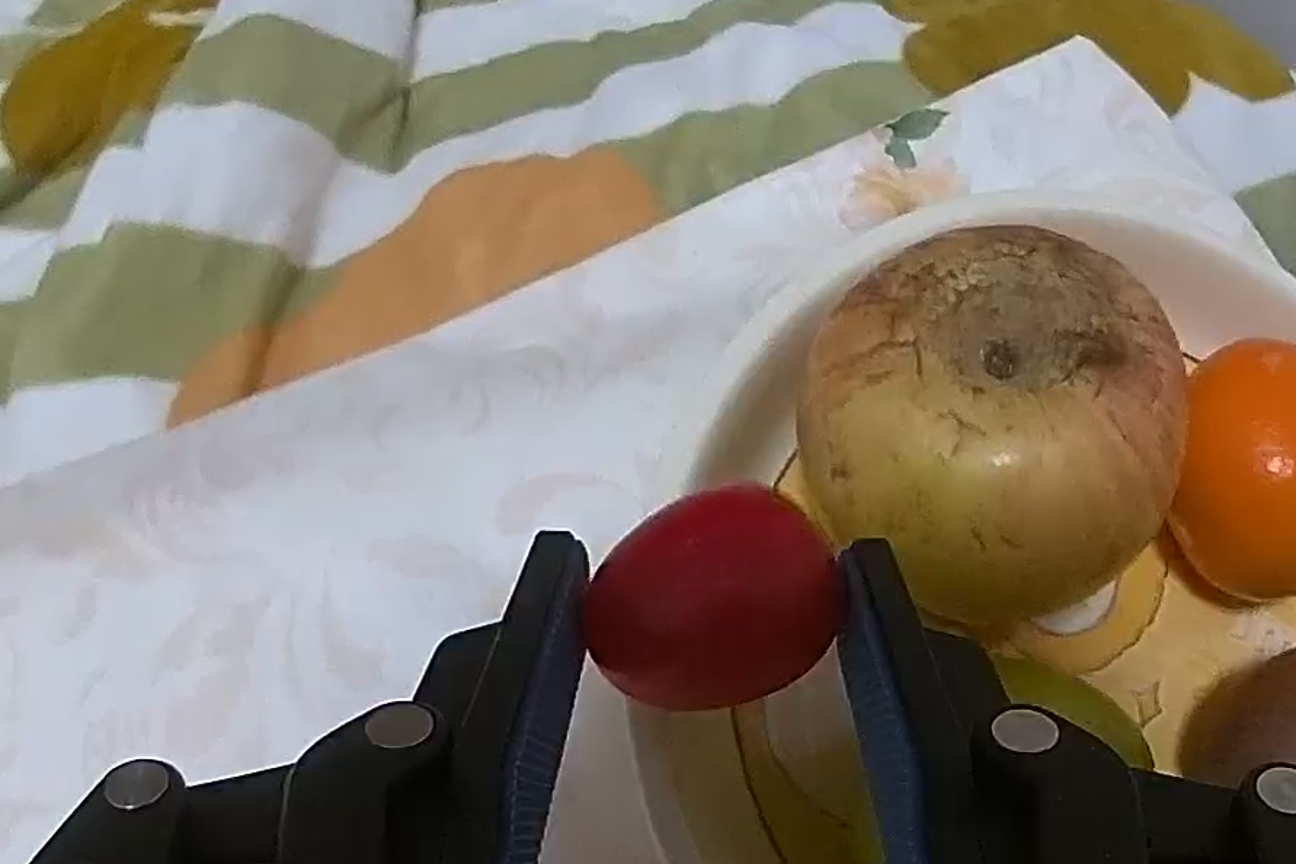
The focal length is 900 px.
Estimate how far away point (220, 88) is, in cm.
38.8
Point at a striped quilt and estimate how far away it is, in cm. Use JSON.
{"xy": [284, 22], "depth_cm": 43.2}
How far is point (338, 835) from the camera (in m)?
0.061
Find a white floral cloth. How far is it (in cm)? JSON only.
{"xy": [138, 680], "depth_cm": 15.4}
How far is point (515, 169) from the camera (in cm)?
42.7
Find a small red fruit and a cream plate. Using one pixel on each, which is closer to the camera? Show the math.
Small red fruit: pixel (713, 597), depth ~ 10.6 cm
Cream plate: pixel (706, 838), depth ~ 12.6 cm
Depths: 10.6 < 12.6
Closer to the camera: small red fruit
